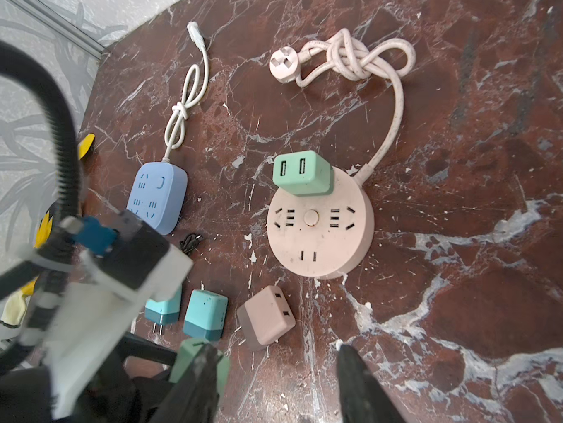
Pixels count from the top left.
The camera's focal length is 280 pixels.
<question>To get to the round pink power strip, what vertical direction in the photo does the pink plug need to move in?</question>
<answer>up</answer>
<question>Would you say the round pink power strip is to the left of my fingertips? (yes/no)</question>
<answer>no</answer>
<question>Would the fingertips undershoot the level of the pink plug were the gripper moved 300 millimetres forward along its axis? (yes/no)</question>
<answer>no</answer>
